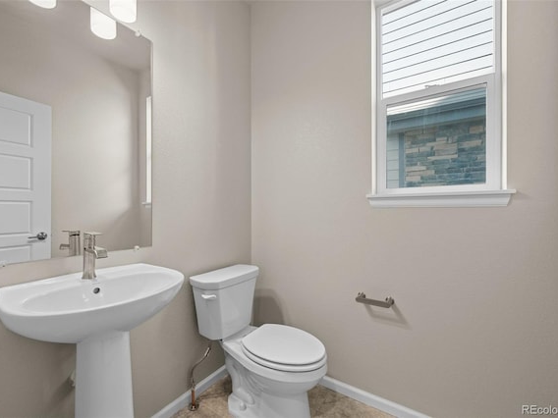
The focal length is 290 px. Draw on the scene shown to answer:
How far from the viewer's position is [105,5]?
1307mm

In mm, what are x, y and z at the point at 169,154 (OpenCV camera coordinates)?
(-614, -304, 1595)

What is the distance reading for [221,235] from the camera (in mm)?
1936

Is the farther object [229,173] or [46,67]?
[229,173]

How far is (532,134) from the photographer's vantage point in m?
1.30

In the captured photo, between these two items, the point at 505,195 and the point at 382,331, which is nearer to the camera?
the point at 505,195

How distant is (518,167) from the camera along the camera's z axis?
4.36 ft

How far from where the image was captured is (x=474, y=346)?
1.44 metres

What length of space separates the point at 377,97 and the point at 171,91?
120 cm

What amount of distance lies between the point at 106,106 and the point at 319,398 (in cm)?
201

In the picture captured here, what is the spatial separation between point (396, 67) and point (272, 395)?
195 cm

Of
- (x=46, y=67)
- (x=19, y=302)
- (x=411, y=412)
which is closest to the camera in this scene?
(x=19, y=302)

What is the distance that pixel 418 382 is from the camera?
1578 millimetres

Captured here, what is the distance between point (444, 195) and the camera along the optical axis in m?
1.47

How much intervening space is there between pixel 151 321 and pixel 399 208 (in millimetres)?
1467

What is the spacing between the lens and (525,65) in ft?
4.32

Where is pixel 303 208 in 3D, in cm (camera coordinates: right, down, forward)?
(16, 0, 196)

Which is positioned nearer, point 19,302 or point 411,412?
point 19,302

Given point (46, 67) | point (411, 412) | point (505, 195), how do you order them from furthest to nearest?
point (411, 412), point (505, 195), point (46, 67)

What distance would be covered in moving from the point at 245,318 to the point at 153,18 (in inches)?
69.7

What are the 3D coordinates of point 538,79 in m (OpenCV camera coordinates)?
(1.13, -0.56, 1.29)

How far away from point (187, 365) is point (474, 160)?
194 centimetres

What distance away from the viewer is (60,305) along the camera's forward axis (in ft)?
3.37
